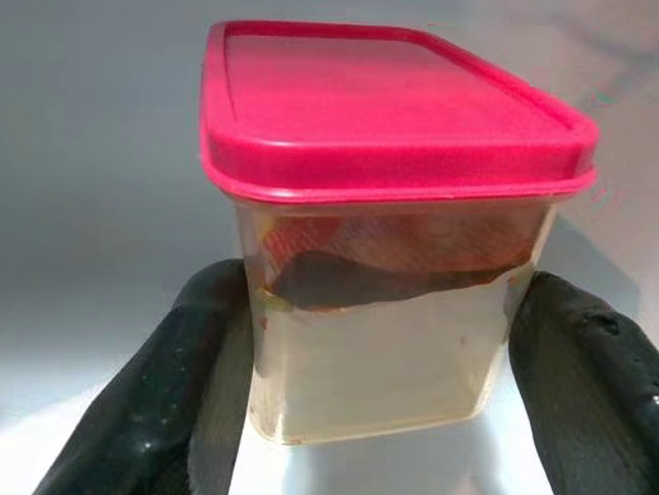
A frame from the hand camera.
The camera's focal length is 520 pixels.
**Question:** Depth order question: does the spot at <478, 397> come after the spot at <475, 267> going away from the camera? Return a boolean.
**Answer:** true

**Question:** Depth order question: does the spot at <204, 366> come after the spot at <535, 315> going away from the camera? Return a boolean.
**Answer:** false

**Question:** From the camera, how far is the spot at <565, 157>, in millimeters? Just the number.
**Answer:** 72

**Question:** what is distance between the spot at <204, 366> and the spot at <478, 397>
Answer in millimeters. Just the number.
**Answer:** 65

